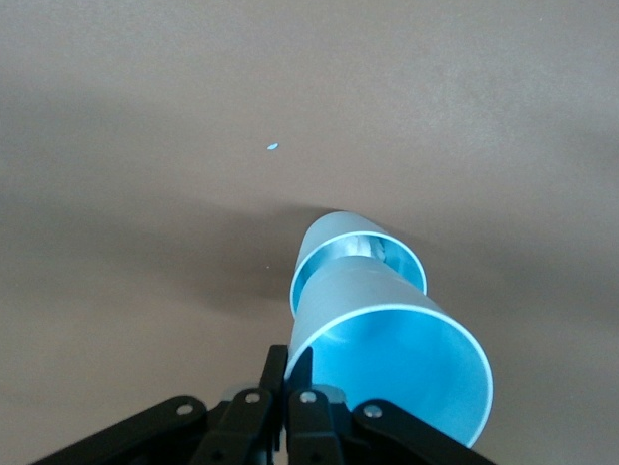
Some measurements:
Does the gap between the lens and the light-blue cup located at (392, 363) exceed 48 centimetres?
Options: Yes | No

No

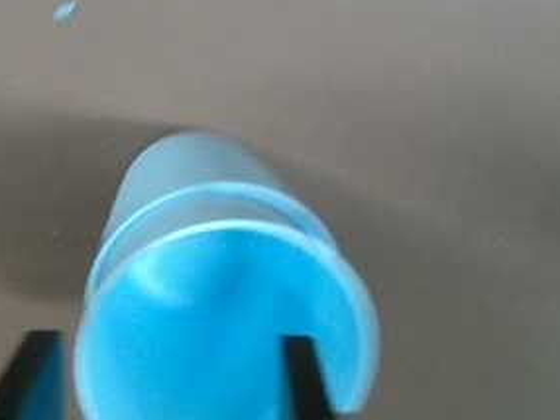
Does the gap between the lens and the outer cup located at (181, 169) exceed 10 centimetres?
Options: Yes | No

Yes

